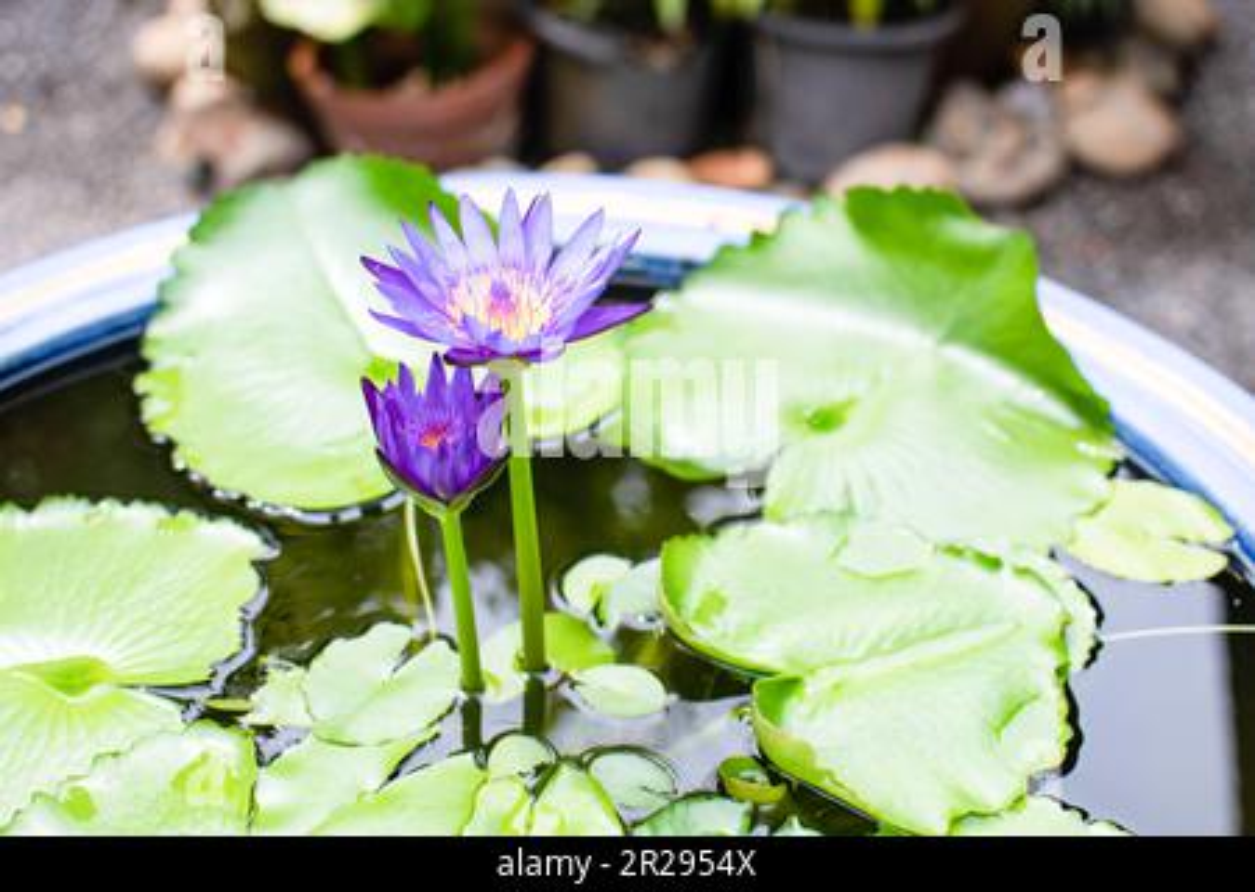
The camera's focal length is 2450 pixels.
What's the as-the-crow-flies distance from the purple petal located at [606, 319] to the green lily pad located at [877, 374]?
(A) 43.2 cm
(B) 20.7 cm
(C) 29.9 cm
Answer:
(C) 29.9 cm
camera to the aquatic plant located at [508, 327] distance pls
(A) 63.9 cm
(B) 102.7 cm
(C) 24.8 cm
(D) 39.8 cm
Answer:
(B) 102.7 cm
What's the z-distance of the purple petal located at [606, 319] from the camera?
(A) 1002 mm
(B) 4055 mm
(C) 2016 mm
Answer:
(A) 1002 mm
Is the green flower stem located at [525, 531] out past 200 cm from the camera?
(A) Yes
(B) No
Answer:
(B) No
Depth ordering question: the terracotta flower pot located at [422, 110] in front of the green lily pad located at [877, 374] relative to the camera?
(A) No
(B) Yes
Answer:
(A) No
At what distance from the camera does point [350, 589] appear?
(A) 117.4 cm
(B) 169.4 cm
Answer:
(A) 117.4 cm
